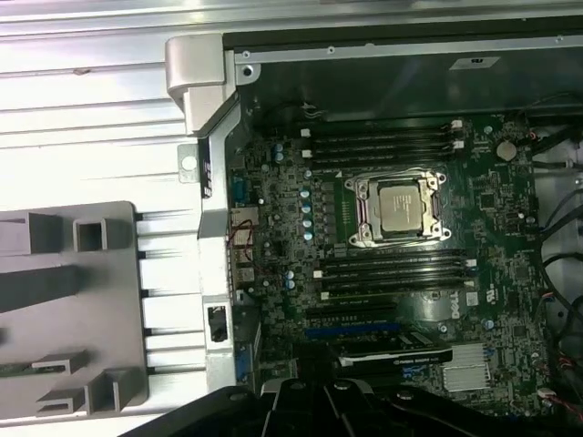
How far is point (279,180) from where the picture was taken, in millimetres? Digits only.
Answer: 359
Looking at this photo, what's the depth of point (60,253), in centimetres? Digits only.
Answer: 36.3
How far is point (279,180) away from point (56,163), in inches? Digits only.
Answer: 9.3
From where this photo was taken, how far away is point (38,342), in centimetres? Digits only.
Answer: 36.0
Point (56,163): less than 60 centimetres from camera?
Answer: yes
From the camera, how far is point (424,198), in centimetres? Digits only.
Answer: 35.5
